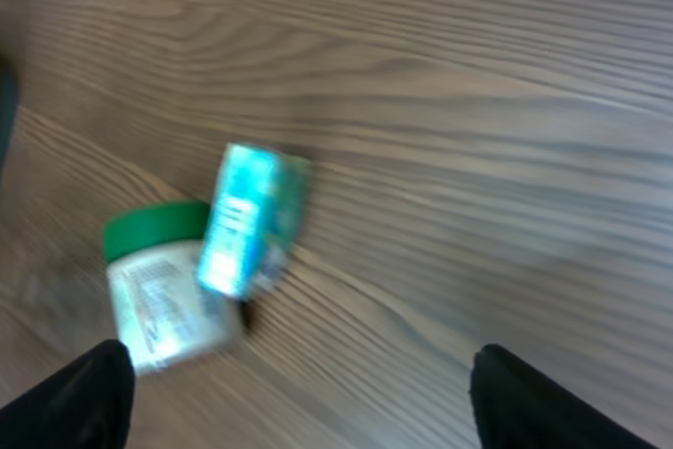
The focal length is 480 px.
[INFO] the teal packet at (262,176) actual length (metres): 0.08
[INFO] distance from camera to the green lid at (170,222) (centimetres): 26
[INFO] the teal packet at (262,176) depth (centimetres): 24
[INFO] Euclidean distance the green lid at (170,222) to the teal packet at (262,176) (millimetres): 63
